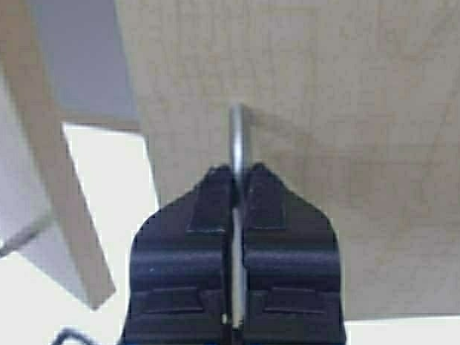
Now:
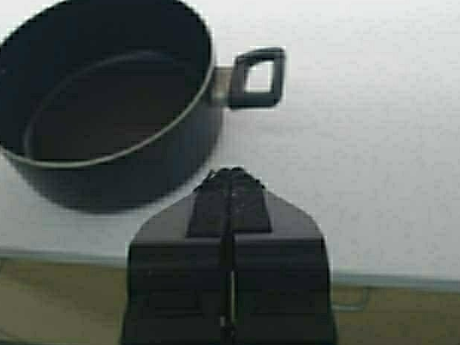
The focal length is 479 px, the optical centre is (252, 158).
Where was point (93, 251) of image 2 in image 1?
out of view
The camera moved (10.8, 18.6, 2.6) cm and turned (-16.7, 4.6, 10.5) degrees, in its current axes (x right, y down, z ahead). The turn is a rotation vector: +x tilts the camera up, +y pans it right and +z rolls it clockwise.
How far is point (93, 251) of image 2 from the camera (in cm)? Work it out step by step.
Same point in image 1: out of view, so can't triangulate
Depth ≈ 41.7 cm
